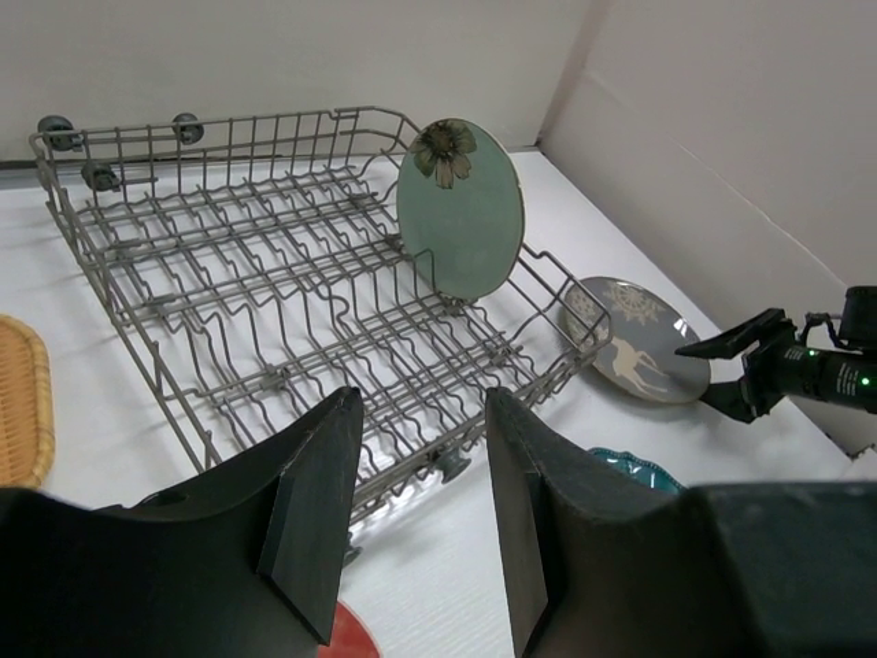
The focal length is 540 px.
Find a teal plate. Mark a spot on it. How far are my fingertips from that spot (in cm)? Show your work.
Where the fingertips would meet: pixel (421, 395), depth ≈ 14.9 cm
Teal plate: pixel (458, 192), depth ≈ 58.4 cm
Forward = object depth − fingertip depth = 58.4 − 14.9 = 43.5 cm
Right of the fingertips ≈ 2.3 cm
Down from the fingertips ≈ -17.3 cm
Total distance = √(forward² + right² + down²) = √(43.5² + 2.3² + (-17.3)²) = 46.9 cm
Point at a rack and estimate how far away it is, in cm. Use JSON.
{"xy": [236, 246], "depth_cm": 59.4}
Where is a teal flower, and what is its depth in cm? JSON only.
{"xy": [443, 144], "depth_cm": 58.4}
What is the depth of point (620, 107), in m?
0.904
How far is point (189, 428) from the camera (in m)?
0.447
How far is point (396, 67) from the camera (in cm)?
74.9
